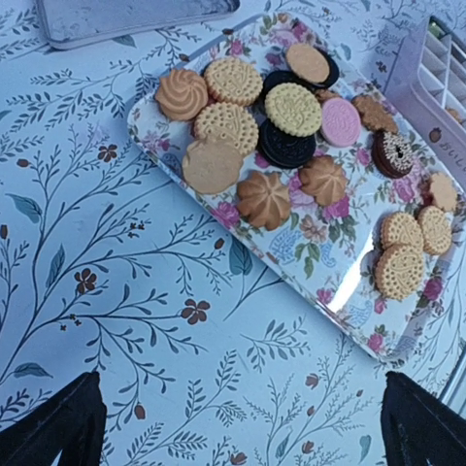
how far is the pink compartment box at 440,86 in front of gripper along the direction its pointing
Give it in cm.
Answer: Measured along the approach axis, the fingertips are short of the pink compartment box at 440,86 by 25.8 cm.
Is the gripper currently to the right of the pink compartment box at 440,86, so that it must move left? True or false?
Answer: false
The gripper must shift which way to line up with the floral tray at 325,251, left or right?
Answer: Relative to my fingers, the floral tray at 325,251 is on my right.
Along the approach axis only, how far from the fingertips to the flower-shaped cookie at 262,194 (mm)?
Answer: To be level with the flower-shaped cookie at 262,194, the gripper must still advance 155 mm.
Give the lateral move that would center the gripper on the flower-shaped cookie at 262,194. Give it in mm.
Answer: I need to move sideways to line up with the flower-shaped cookie at 262,194, and the move is 13 mm to the right.
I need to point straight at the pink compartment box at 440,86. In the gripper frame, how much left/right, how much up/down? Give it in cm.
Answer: Aligning the claw with the pink compartment box at 440,86 in the end effector's frame takes 20.7 cm to the right and 10.0 cm up.
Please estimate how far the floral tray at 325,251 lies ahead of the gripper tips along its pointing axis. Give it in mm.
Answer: In the pointing direction, the distance still to close between the jaws and the floral tray at 325,251 is 156 mm.
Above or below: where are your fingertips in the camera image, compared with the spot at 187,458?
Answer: In the camera image, the fingertips are above the spot at 187,458.
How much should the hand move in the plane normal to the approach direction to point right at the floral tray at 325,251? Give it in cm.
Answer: To line the gripper up with the floral tray at 325,251 in its own frame, it should move 6.4 cm to the right and 3.7 cm down.
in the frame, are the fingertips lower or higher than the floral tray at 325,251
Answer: The fingertips are lower in the frame.
